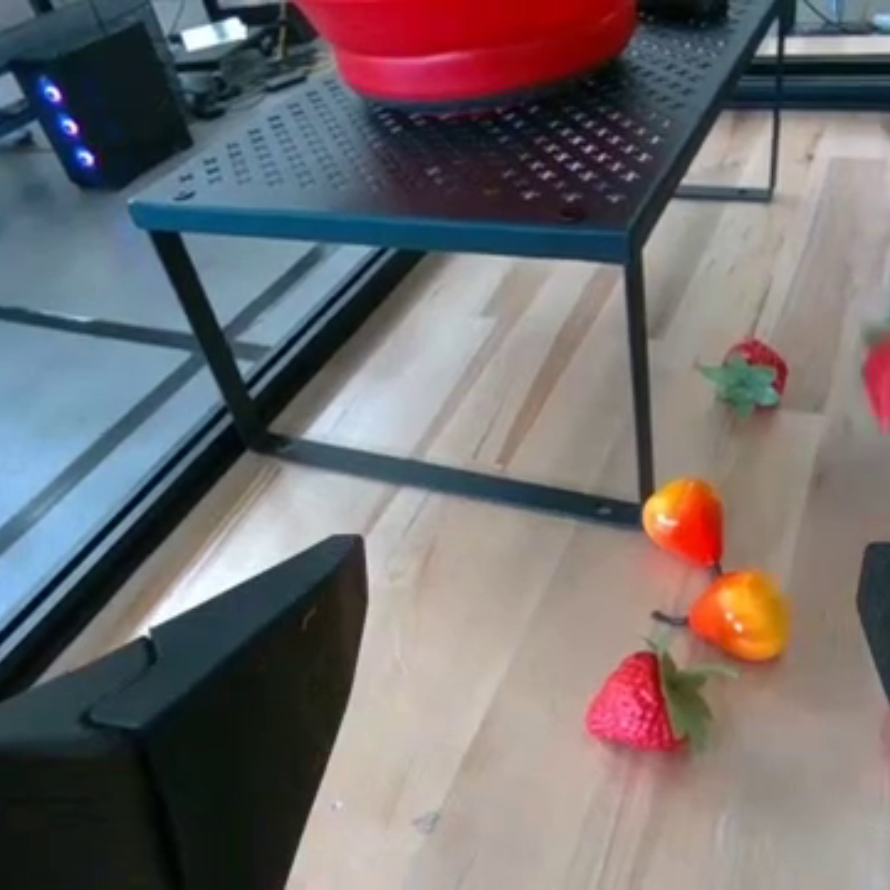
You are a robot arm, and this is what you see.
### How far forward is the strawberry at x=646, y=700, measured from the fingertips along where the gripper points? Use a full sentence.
Along the gripper's pointing direction, the strawberry at x=646, y=700 lies ahead of the fingertips by 11.5cm.

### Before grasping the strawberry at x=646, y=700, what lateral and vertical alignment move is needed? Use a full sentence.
Depth aside, aligning with the strawberry at x=646, y=700 needs a move of 2.0cm right and 10.5cm down.

